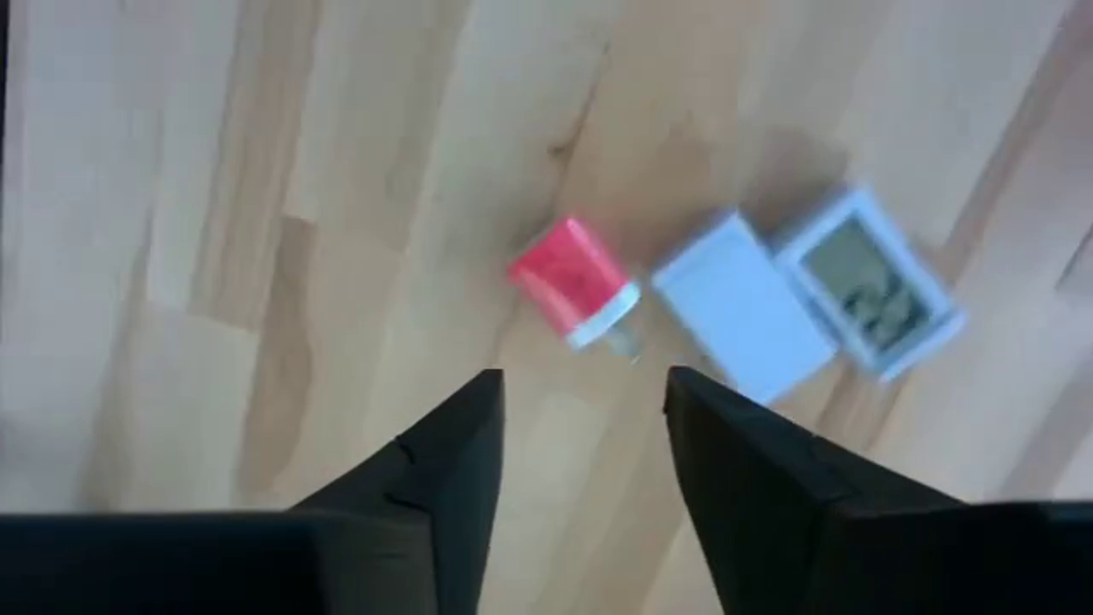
**Question:** Does the display located at 870,282 measure less than 5.9 centimetres in width? (Y/N)
**Answer:** Y

**Question:** what move in the camera's directions, left/right, up/down and forward/back, gets the display located at 870,282 to where the white block located at 743,322 is? A rough figure will do.
**Answer:** left: 4 centimetres, down: 1 centimetre, forward: 0 centimetres

